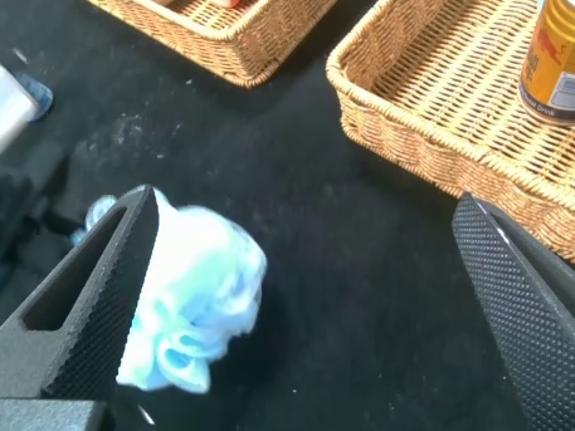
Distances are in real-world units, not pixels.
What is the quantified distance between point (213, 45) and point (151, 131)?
0.109m

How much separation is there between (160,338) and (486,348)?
0.202 m

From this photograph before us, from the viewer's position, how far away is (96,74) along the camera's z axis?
489 millimetres

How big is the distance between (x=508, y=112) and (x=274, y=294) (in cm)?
22.5

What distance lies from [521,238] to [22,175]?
0.254m

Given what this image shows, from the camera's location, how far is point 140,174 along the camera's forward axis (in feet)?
1.322

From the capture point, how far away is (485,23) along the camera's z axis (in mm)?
357

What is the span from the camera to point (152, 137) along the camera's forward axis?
0.419 metres

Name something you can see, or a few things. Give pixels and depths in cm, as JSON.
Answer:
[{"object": "pouf", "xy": [189, 302], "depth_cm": 24.4}]

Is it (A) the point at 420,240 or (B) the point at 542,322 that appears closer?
(B) the point at 542,322

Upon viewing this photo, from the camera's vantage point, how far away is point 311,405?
27.2 centimetres

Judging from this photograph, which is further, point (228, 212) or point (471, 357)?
point (228, 212)

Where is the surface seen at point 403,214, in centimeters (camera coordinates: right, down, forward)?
(8.7, -0.1, 31.0)

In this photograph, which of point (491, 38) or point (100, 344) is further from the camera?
point (491, 38)

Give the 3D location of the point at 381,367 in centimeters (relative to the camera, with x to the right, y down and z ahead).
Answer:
(6.2, 10.1, 26.9)

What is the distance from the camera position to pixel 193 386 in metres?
0.243

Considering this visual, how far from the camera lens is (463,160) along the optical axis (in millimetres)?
261

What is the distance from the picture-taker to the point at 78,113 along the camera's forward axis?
469 millimetres
